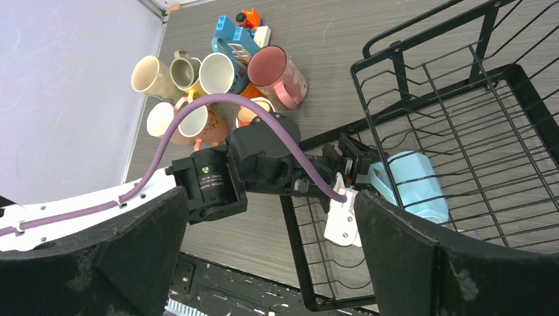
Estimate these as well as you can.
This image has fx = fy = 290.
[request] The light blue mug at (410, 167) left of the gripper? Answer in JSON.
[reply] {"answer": false}
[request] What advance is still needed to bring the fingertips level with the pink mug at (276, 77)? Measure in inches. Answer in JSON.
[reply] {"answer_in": 15}
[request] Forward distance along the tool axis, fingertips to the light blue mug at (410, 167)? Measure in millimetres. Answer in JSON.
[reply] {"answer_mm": 173}
